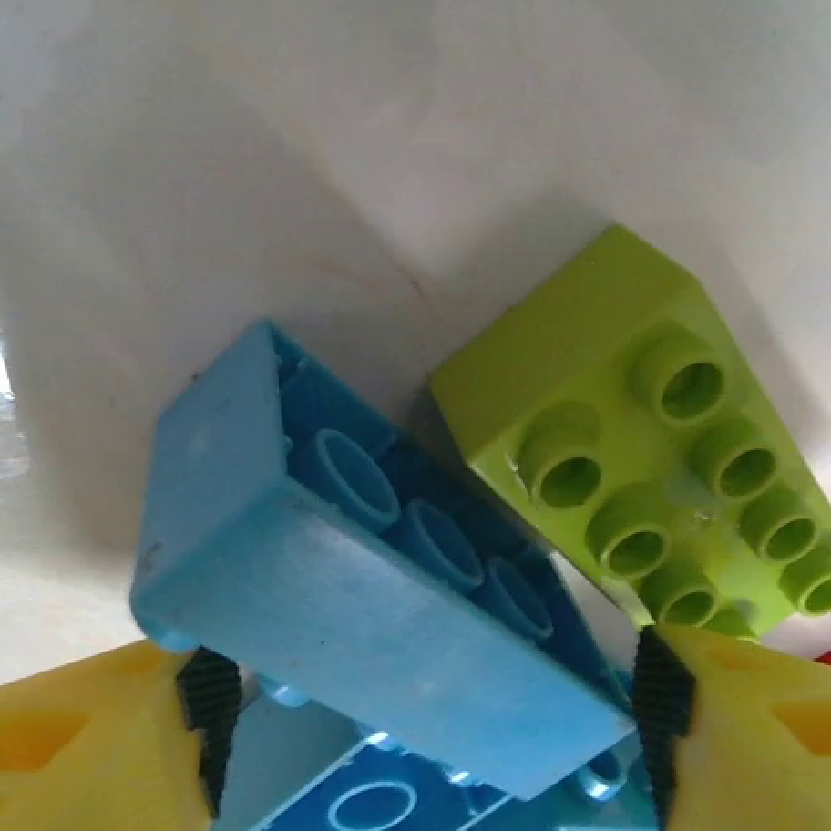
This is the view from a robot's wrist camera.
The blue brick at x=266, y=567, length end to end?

I'd say 0.067 m.

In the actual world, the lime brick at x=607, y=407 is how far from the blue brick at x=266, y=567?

0.040 m

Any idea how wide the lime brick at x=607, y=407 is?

Something like 0.030 m.

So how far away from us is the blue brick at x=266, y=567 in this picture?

0.063 m from the camera.

